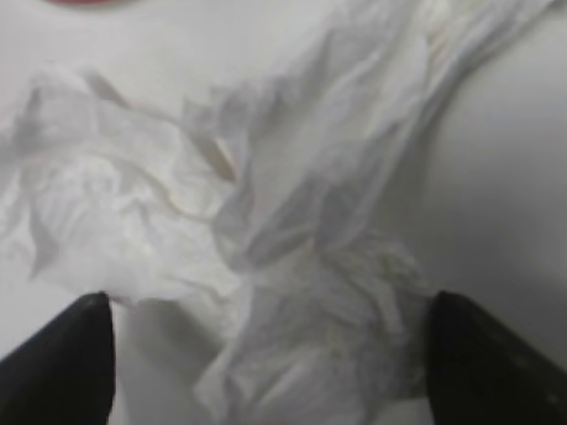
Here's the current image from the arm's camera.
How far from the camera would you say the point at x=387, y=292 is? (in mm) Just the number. 117
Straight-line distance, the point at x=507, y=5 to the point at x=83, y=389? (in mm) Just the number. 106
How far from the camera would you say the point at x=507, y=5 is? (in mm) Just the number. 119
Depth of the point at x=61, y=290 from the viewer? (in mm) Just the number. 130
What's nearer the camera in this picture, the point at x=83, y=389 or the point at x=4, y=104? point at x=83, y=389
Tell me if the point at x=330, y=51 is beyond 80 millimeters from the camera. yep
